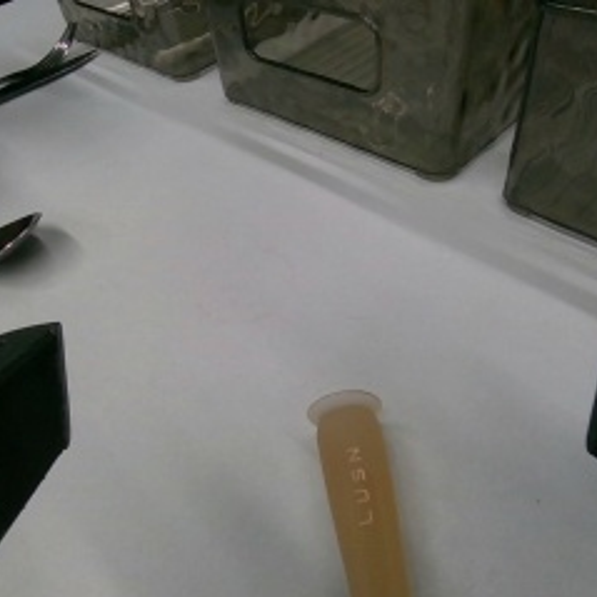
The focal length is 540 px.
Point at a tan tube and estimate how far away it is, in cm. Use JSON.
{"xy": [343, 410], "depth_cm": 15.2}
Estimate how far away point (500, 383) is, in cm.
16.3
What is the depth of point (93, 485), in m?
0.162
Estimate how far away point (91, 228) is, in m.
0.249
